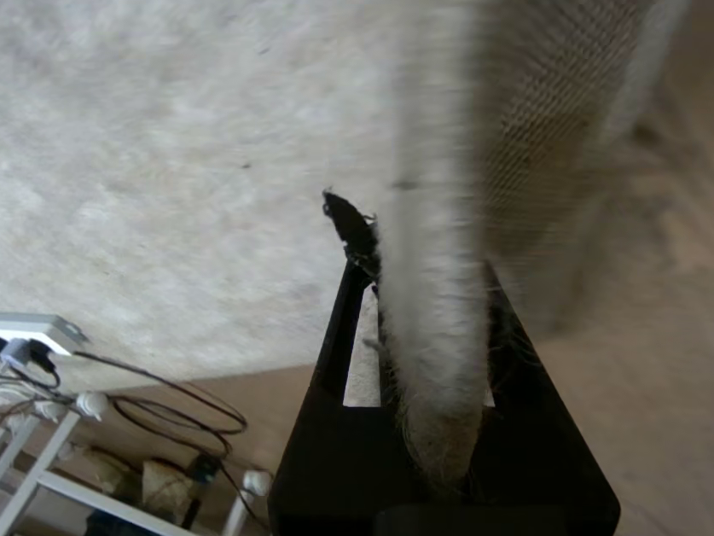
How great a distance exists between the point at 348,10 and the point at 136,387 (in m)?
0.905

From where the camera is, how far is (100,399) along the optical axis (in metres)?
1.159

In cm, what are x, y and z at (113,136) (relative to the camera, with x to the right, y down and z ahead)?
(-19.8, -10.6, 45.1)

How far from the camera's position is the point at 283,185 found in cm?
43.3

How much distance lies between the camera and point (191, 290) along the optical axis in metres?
0.634

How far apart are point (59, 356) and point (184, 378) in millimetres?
280

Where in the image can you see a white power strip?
[24, 329]

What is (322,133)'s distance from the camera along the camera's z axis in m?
0.376

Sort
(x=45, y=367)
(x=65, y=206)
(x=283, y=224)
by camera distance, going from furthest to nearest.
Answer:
(x=45, y=367) > (x=65, y=206) > (x=283, y=224)

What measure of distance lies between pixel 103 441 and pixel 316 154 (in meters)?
1.508

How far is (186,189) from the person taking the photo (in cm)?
47.7

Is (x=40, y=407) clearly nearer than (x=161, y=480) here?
Yes

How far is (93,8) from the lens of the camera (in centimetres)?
35.2

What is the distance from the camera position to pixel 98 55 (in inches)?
15.15

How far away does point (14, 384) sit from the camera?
1158mm

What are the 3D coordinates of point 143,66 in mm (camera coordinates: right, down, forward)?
(-145, -137, 378)

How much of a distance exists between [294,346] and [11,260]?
1.297ft

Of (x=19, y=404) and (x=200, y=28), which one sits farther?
(x=19, y=404)
